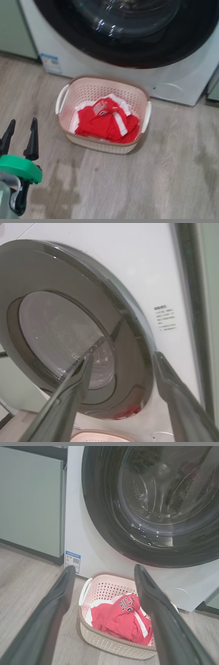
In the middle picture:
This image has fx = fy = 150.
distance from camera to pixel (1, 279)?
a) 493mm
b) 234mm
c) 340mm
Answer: c
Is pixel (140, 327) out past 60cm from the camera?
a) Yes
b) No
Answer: b
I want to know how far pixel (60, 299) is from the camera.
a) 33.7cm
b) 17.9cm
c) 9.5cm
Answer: a
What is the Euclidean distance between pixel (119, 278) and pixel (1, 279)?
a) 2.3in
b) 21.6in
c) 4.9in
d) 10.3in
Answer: d
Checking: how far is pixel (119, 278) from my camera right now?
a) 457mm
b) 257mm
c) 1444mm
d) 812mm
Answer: b
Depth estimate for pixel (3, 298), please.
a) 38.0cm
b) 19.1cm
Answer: a
